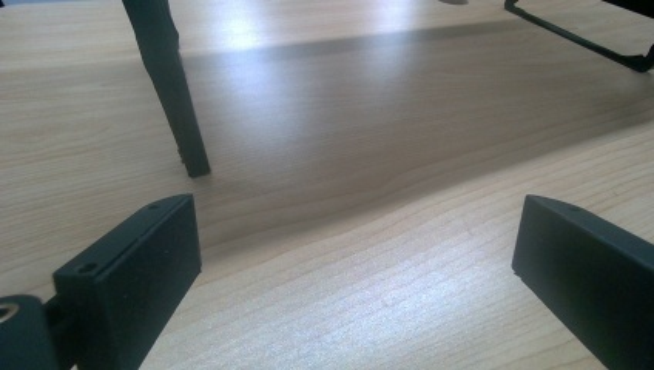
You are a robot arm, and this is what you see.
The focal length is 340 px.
1. The spot at (79, 22) vs the spot at (216, 270): how much deeper into the scene is the first, in millimetres? Digits only.
174
2. Which is farther away in this picture, the spot at (230, 53) or the spot at (497, 119)?
spot at (230, 53)
